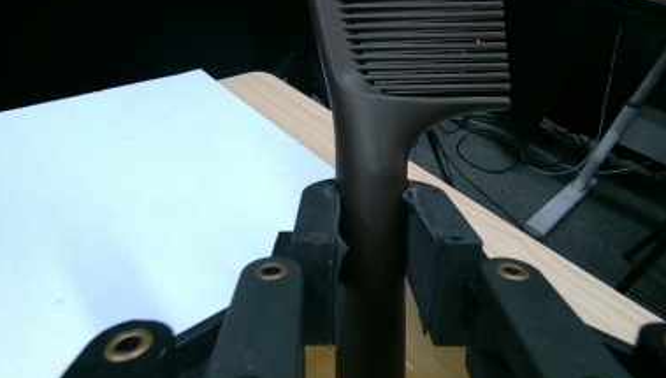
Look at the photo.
1. What distance is the dark slotted spatula @ <380, 155> from the camera at?
A. 9.5 centimetres
B. 17.0 centimetres
A
2. Which one is closer up, the point at <188, 292> or the point at <635, 187>?
A. the point at <635, 187>
B. the point at <188, 292>
B
3. Find how much deeper the point at <526, 136> is than the point at <294, 315> in this image.
A. 144.2 centimetres
B. 309.3 centimetres
A
